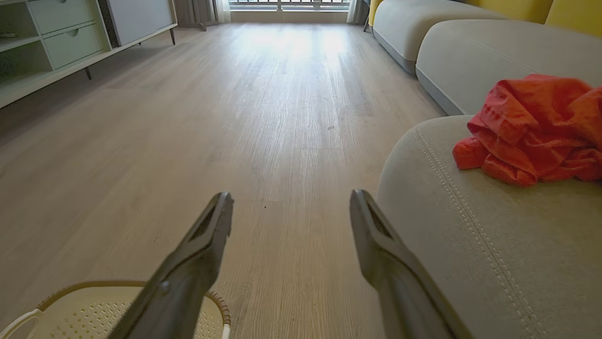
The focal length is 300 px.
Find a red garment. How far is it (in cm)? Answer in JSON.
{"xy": [550, 124], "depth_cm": 27.8}
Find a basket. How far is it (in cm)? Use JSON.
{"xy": [77, 315], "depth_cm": 43.0}
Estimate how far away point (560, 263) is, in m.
0.235
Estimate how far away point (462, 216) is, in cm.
31.6
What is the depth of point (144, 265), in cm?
66.6
